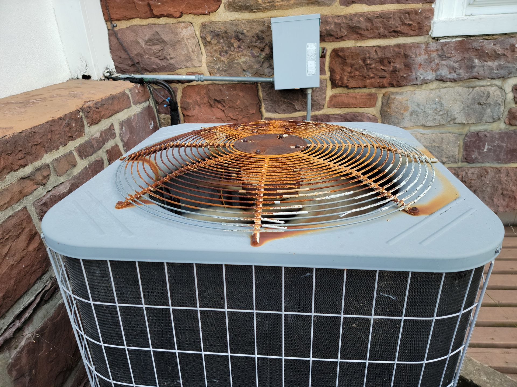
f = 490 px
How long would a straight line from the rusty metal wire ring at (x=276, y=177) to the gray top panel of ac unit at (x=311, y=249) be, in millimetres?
194 millimetres
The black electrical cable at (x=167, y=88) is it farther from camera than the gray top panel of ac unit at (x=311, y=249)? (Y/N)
Y
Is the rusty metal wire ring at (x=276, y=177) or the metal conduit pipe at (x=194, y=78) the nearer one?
the rusty metal wire ring
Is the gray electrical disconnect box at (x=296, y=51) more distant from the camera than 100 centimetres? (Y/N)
Y
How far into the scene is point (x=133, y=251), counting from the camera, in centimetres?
89.4 centimetres
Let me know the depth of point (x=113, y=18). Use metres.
1.636 metres
